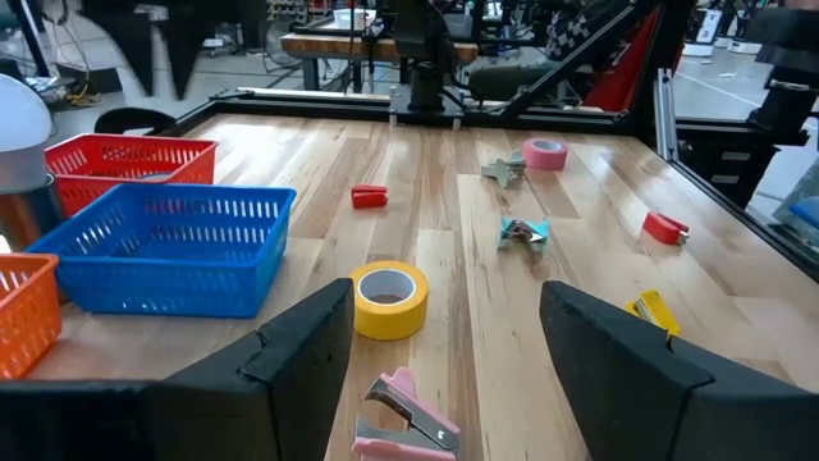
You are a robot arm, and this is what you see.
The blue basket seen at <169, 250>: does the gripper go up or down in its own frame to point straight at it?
Down.
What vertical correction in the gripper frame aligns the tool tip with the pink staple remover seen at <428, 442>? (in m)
0.124 metres down.
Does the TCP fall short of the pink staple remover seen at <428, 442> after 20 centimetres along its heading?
No.
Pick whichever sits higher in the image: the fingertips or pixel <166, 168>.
Pixel <166, 168>.
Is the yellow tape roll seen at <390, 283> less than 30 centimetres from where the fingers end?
Yes.
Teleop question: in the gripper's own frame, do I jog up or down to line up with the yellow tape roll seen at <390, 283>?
Down.
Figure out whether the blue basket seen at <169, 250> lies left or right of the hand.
Left.
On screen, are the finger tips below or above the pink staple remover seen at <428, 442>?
Above.
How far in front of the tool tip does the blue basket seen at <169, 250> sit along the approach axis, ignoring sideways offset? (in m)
Around 0.245 metres.
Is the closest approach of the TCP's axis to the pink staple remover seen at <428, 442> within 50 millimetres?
No.
